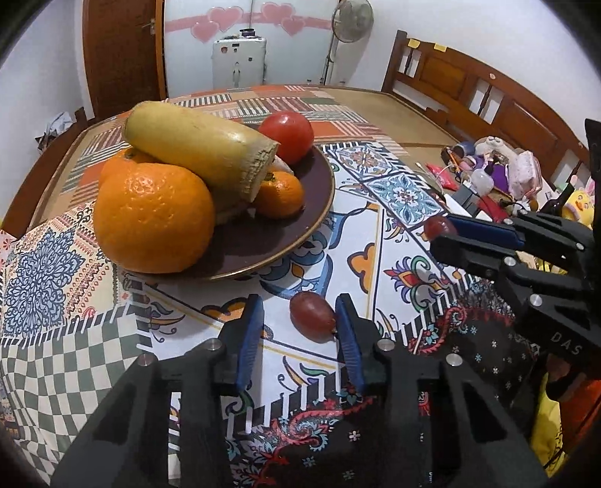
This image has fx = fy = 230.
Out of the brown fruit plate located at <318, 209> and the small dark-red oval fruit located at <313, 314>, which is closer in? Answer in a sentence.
Of the brown fruit plate located at <318, 209> and the small dark-red oval fruit located at <313, 314>, the one in front from the camera's view is the small dark-red oval fruit.
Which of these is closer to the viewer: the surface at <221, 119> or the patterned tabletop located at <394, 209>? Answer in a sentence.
Weighing the surface at <221, 119> against the patterned tabletop located at <394, 209> for camera distance, the nearer is the surface at <221, 119>.
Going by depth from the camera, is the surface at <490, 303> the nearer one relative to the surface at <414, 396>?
No
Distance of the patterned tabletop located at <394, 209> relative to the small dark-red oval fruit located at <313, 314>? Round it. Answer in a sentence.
The actual distance between the small dark-red oval fruit located at <313, 314> and the patterned tabletop located at <394, 209> is close to 13 cm.
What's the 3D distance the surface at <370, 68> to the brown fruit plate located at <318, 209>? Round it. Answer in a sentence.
The distance separating the surface at <370, 68> and the brown fruit plate located at <318, 209> is roughly 191 cm.
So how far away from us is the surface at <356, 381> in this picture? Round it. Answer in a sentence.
Measured from the camera, the surface at <356, 381> is 7 cm away.
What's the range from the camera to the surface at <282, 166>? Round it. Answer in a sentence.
The distance between the lens and the surface at <282, 166> is 16 cm.
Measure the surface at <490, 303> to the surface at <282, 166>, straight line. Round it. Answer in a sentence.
Taking depth into account, the surface at <490, 303> and the surface at <282, 166> are 21 cm apart.
